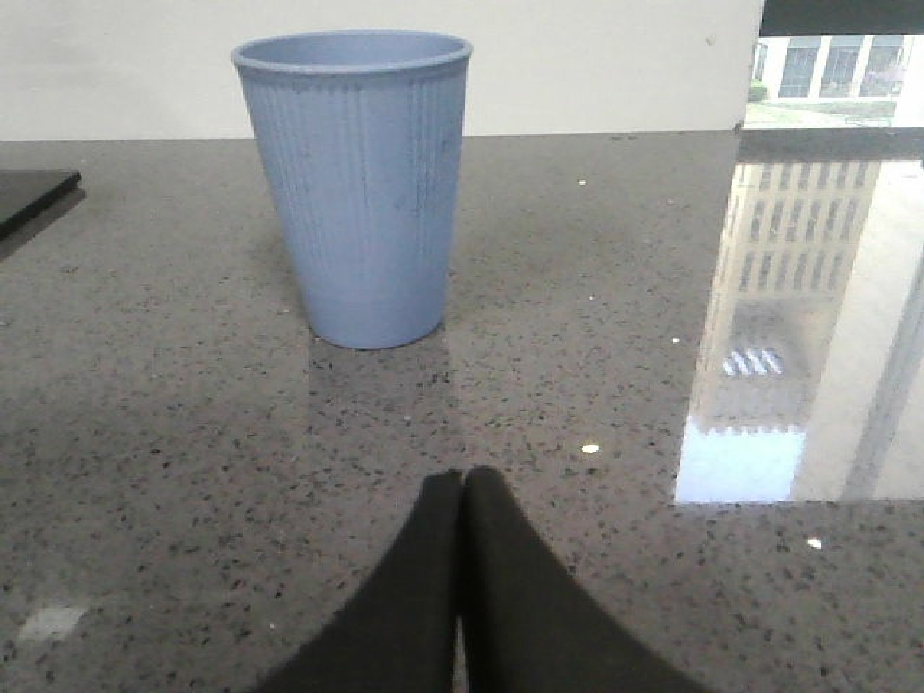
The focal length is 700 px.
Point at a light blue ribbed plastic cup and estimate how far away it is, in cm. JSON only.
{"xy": [358, 179], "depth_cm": 23.2}
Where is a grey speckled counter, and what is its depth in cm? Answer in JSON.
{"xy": [607, 406], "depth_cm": 24.4}
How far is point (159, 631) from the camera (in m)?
0.168
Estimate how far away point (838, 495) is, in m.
0.207
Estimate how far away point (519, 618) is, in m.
0.073
